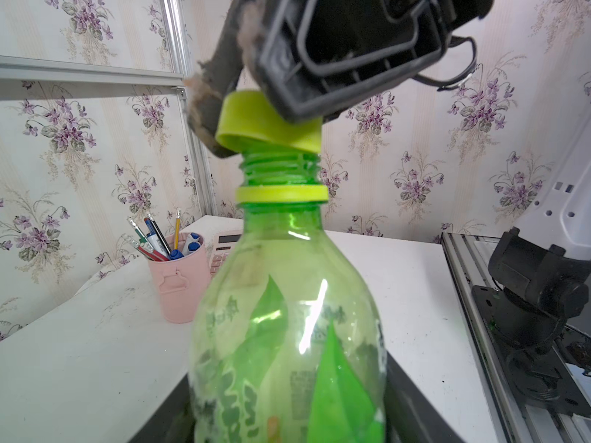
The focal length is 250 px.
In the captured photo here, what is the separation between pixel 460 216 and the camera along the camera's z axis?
25.04 inches

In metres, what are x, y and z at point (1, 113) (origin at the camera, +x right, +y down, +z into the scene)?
(-0.490, -0.169, 0.412)

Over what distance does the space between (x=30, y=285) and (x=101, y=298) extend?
121mm

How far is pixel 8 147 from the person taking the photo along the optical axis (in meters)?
0.423

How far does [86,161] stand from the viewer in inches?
21.13

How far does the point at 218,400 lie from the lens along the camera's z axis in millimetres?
60

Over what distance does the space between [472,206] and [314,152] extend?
697 mm

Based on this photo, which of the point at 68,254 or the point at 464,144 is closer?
the point at 68,254

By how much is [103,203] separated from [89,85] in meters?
0.238

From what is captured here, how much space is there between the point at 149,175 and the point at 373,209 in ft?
2.061

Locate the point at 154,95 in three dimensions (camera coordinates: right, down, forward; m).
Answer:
(-0.381, -0.320, 0.670)

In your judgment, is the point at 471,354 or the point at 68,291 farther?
the point at 68,291

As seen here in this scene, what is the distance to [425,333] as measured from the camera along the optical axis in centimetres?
38.5

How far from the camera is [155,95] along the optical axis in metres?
0.673

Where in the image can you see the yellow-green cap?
[252, 123]

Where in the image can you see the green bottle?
(287, 306)

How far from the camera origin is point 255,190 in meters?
0.073

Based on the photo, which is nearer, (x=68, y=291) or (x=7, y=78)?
(x=7, y=78)

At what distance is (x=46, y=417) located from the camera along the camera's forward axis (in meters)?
0.299
